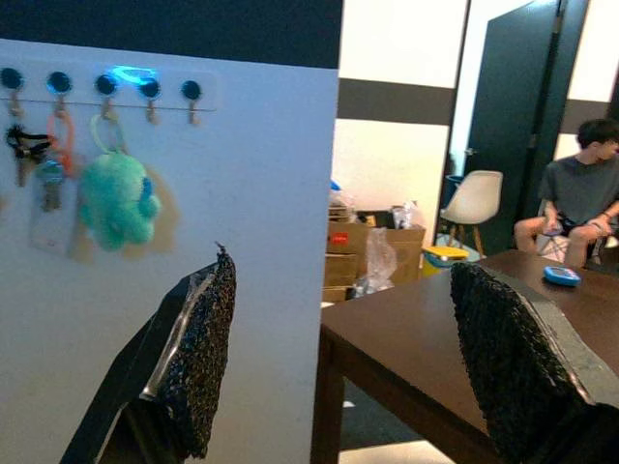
breadth of the plush (centimeters): 7.6
